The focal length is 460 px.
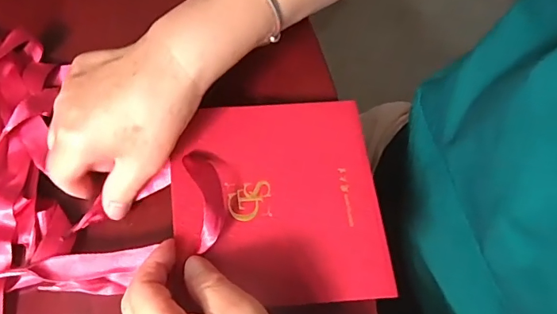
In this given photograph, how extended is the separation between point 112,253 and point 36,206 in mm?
66

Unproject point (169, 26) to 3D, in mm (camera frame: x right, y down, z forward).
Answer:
(-66, -79, 272)

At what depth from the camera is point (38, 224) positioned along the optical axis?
294mm

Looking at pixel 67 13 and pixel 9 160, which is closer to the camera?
pixel 9 160

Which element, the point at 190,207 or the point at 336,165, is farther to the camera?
the point at 336,165

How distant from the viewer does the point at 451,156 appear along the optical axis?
326 millimetres

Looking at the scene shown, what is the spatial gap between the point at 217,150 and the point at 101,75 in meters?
0.09

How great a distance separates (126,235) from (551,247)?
25.4 centimetres

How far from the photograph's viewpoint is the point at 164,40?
0.877ft

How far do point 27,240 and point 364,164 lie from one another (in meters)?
0.24

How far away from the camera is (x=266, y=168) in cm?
31.6

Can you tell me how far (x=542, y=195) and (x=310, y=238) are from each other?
12.9 cm

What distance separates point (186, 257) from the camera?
0.910 feet

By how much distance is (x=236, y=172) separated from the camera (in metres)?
0.31

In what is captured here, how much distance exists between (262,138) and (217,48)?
78 millimetres

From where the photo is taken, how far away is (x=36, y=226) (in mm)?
295

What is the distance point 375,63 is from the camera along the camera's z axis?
1.933ft

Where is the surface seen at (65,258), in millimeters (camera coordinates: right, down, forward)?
(-141, 67, 286)

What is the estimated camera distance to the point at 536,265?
26.3 centimetres

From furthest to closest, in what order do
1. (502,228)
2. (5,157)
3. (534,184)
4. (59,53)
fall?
(59,53), (5,157), (502,228), (534,184)

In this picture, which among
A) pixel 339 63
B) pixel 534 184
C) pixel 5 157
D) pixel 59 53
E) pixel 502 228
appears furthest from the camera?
pixel 339 63

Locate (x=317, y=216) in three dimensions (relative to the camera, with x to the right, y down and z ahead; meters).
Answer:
(0.025, 0.040, 0.310)

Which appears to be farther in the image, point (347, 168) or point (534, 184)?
point (347, 168)
